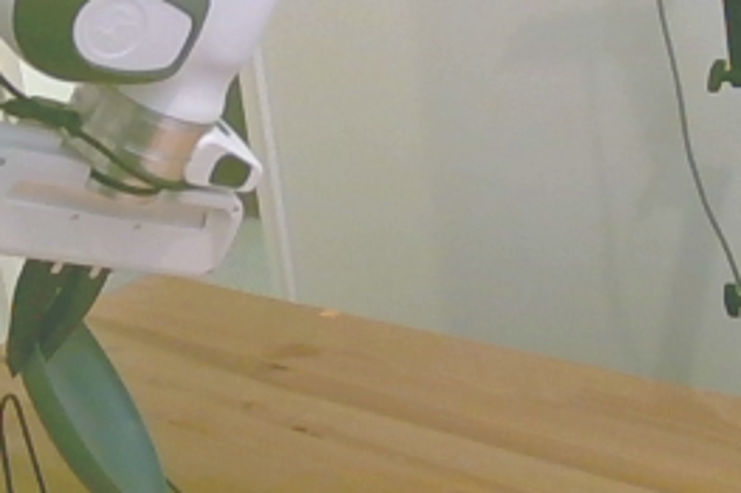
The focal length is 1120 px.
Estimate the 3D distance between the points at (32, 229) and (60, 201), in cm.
2.4
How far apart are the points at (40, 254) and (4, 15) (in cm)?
18.9
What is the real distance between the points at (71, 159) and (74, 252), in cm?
6.9
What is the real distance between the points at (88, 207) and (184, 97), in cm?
9.8
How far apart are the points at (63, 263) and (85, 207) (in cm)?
4.7
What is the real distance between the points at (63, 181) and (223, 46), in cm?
12.9
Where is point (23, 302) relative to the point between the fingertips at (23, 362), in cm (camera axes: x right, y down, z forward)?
0.6, -4.3, -2.3
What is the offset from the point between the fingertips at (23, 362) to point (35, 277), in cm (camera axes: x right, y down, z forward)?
1.7, -6.1, -3.8
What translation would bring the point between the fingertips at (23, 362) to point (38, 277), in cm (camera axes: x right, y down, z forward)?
2.0, -6.1, -4.2
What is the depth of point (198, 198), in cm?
70.5
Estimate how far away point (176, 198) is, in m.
0.708
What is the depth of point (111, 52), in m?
0.575
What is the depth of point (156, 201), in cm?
70.7
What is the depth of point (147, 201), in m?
0.703
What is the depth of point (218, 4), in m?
0.619
